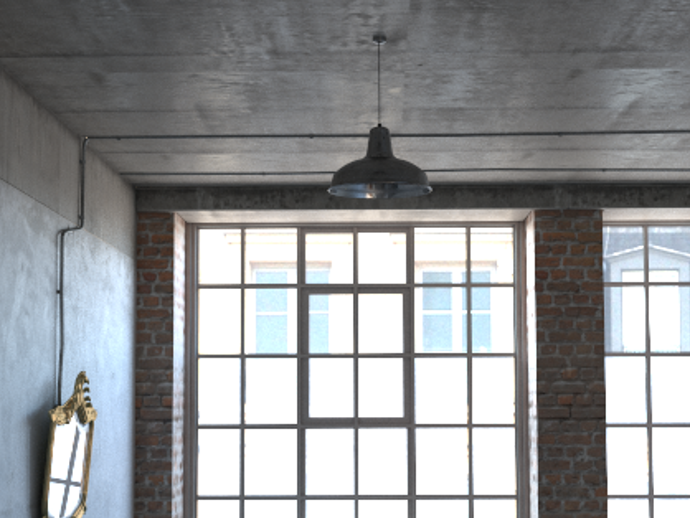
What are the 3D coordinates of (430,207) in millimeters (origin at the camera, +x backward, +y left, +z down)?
(-11762, -684, -417)

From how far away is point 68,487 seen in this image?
8.93 metres

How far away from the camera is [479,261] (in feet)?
41.3

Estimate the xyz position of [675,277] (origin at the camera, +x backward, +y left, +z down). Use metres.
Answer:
(-12.53, -2.84, 0.16)

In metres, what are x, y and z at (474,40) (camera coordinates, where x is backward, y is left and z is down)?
(-7.19, -0.64, -1.07)

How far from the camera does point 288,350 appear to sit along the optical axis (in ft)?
41.2

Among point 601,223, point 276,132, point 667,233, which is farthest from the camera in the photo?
point 667,233

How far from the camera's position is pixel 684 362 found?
12.4 meters

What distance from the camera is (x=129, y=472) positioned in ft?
37.6

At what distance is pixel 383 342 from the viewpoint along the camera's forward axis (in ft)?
41.1

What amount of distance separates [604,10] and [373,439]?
6.44 meters

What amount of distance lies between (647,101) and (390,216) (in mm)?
3910

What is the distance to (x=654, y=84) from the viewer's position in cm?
818

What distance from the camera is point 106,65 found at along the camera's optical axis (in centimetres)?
769

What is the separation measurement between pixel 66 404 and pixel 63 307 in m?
0.63

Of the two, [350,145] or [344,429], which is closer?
[350,145]

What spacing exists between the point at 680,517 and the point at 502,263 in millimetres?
2619

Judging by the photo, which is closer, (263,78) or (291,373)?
(263,78)

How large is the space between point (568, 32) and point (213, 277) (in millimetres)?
6135

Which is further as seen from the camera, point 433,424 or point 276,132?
point 433,424

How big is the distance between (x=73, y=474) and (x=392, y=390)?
158 inches

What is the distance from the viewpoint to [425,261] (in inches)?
496

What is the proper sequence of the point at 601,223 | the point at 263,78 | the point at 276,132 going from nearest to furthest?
the point at 263,78
the point at 276,132
the point at 601,223
